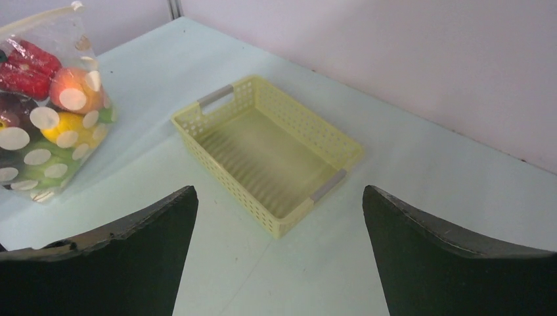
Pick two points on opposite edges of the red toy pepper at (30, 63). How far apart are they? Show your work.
Actual size: about 6.1 cm
Edge pixels: (18, 92), (38, 47)
Size in the image = sqrt((38 - 18)^2 + (92 - 47)^2) = 49 px
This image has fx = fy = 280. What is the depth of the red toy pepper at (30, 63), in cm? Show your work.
Depth = focal length * actual size / size in the image = 280 * 6.1 / 49 = 34.9 cm
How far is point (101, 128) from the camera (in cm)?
45.5
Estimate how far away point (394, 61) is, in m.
0.64
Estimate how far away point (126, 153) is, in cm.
54.6
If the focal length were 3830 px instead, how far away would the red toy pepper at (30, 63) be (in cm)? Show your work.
Depth = focal length * actual size / size in the image = 3830 * 6.1 / 49 = 476.8 cm
